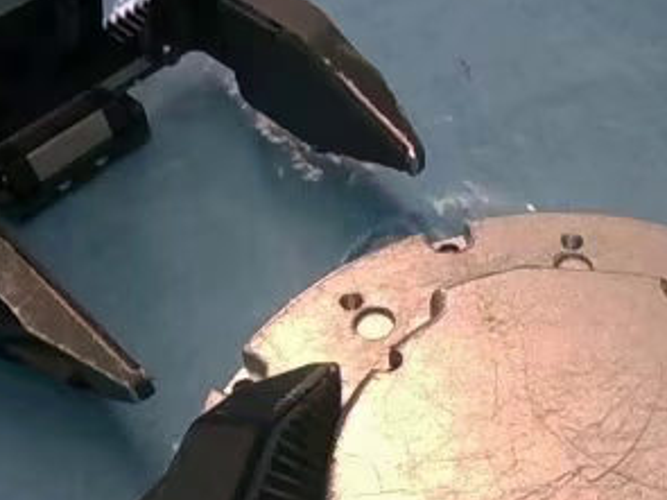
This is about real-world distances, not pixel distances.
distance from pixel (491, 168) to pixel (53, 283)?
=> Approximately 9.7cm.
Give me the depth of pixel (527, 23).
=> 23.4cm.
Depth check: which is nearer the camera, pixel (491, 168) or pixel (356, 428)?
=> Pixel (356, 428) is nearer the lens.
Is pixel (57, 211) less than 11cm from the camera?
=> nope
